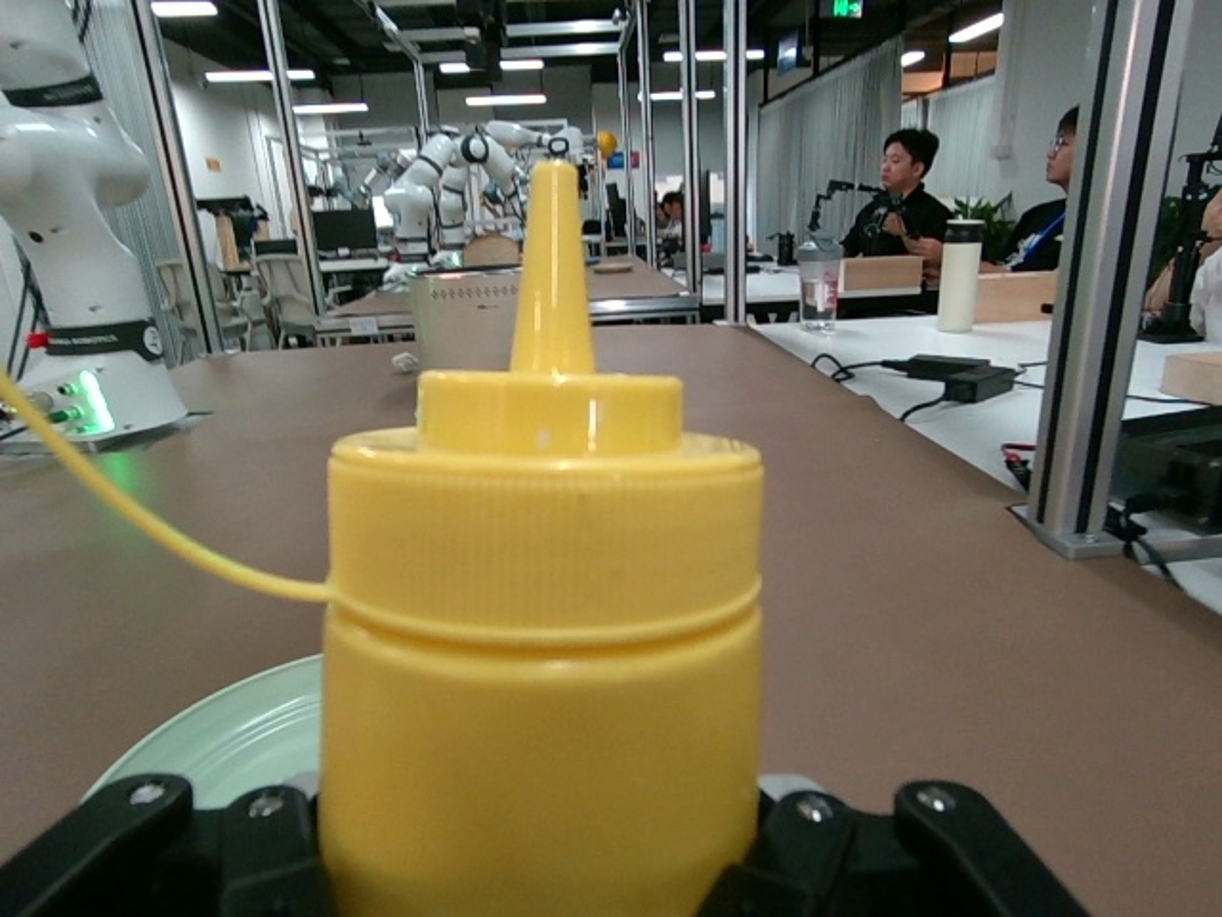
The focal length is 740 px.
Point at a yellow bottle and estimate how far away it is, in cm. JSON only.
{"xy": [541, 654], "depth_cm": 7.9}
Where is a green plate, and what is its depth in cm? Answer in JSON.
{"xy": [249, 736], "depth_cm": 35.8}
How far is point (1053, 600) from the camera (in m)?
0.47
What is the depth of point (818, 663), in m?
0.42
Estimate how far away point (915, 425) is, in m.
0.88
